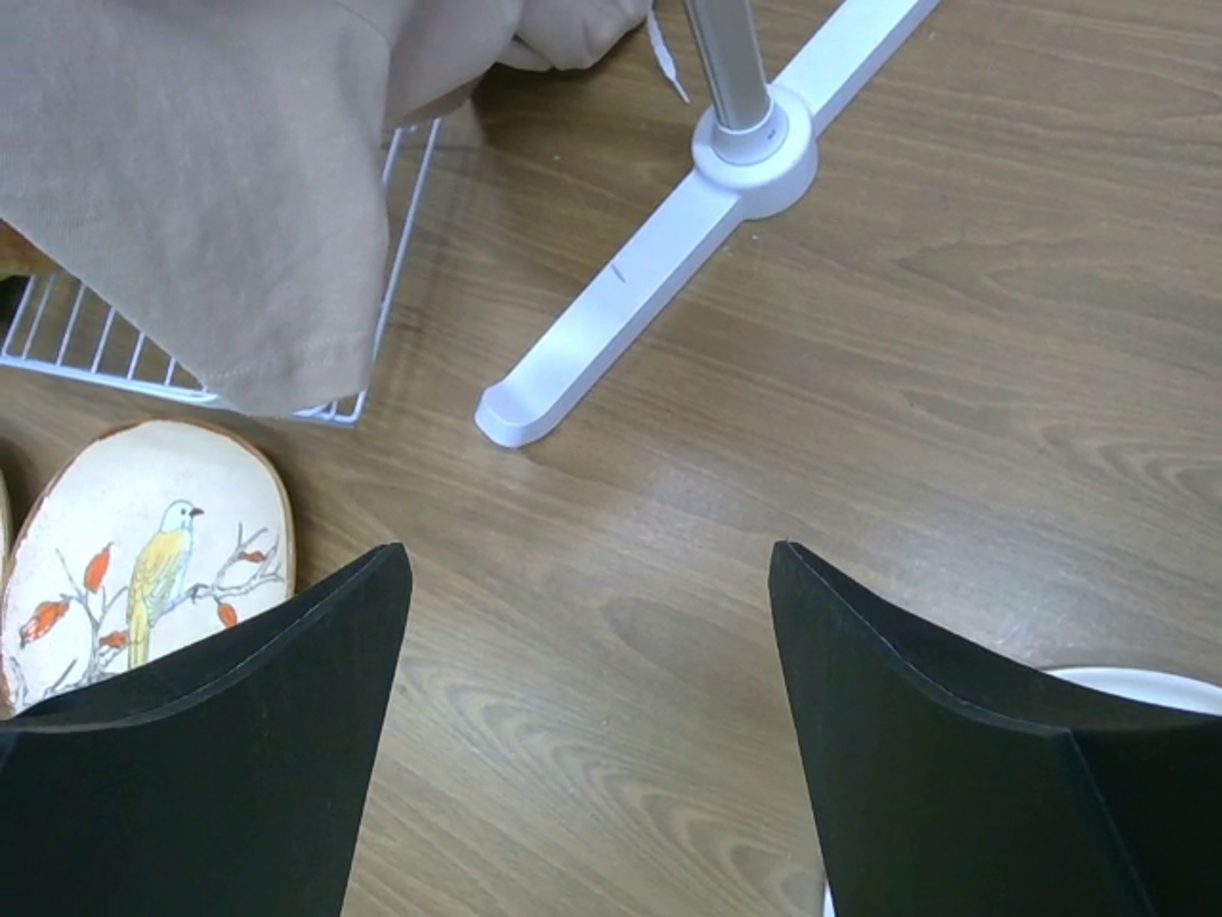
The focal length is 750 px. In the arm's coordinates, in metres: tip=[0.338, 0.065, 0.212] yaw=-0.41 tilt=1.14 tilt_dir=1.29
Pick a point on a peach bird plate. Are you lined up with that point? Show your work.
Peach bird plate: at (155, 545)
Going straight down, the gripper lands at: (727, 612)
Offset right in the image ≈ -0.317 m
Offset up in the image ≈ 0.044 m
Image right, in the arm's axes = (cos(yaw), sin(yaw)) = (cos(-0.41), sin(-0.41)) = (0.917, -0.399)
Image up, in the arm's axes = (-sin(yaw), cos(yaw)) = (0.399, 0.917)
Move = offset right * image right + offset up * image up = -0.317 * (0.917, -0.399) + 0.044 * (0.399, 0.917) = (-0.273, 0.167) m
New position = tip + move = (0.338, 0.065) + (-0.273, 0.167) = (0.065, 0.232) m
Length of the move = sqrt((-0.273)^2 + 0.167^2) = 0.320 m
Lined up (within 0.02 m)? 0.320 >= 0.02, so no
